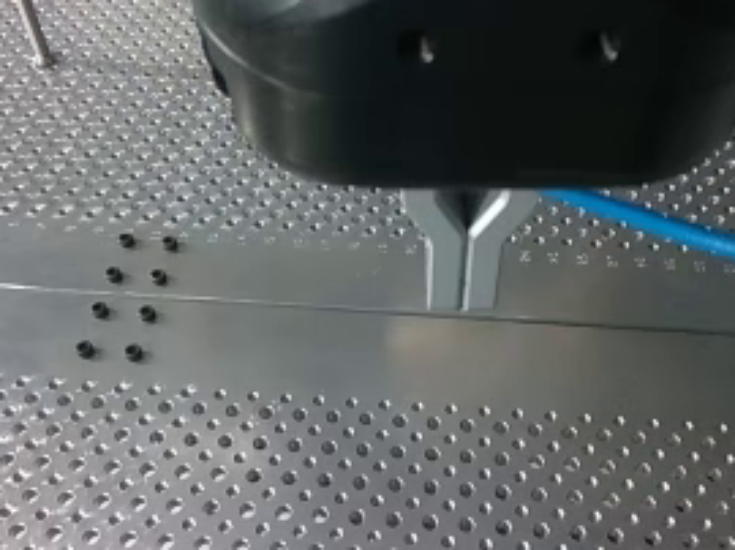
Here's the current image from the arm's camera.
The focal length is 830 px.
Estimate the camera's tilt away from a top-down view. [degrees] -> About 39 deg.
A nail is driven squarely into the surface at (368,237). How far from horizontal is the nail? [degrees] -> About 90 deg.
